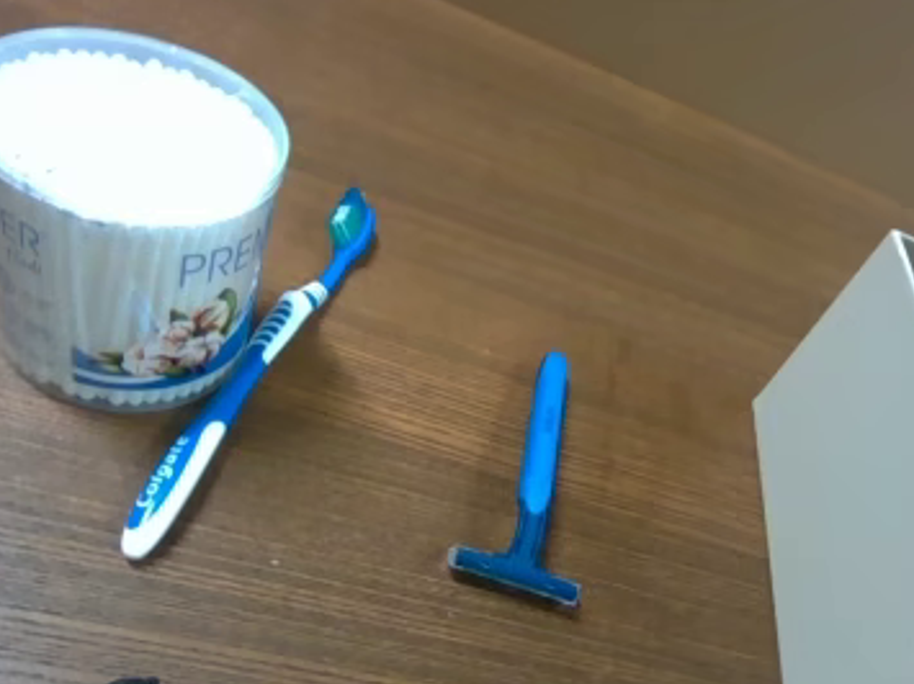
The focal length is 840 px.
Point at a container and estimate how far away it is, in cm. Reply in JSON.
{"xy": [122, 294], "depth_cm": 22.1}
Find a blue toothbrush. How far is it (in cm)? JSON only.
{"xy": [178, 471], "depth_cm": 24.1}
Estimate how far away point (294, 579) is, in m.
0.243
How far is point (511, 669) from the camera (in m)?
0.252
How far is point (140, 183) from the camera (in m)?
0.212
